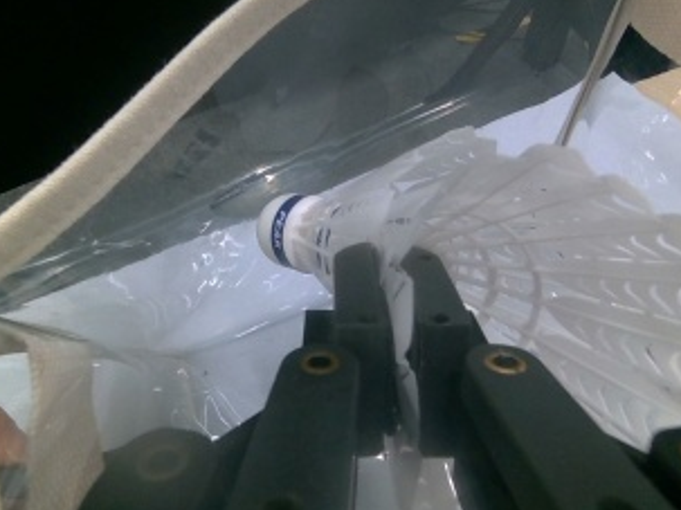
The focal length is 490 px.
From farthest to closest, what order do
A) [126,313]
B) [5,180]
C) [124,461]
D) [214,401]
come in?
1. [5,180]
2. [126,313]
3. [214,401]
4. [124,461]

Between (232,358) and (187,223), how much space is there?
0.393 ft

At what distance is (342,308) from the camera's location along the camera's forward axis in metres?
0.085

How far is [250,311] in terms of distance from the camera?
298mm

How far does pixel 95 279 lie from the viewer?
0.334m

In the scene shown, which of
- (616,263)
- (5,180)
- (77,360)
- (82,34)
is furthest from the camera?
(5,180)

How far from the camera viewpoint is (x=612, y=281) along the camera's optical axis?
15.1cm

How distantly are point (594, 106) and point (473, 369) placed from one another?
37.1cm

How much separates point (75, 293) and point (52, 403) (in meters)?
0.240

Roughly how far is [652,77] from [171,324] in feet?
1.391

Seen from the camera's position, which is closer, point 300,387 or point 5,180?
point 300,387

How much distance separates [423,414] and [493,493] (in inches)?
0.66

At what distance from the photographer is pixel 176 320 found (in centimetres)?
30.2

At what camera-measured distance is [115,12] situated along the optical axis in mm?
802

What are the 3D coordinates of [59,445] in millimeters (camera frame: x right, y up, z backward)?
(-67, -46, -116)

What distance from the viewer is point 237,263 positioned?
0.319m

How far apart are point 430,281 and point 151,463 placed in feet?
0.190

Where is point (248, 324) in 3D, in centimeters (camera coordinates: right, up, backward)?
(-5.5, -4.2, -29.2)

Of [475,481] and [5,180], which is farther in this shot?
[5,180]

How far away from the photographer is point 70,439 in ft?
0.339

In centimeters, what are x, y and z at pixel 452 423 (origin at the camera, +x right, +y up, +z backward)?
(1.8, -2.7, -7.9)

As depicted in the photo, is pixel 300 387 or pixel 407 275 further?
pixel 407 275

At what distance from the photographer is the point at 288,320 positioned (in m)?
0.290
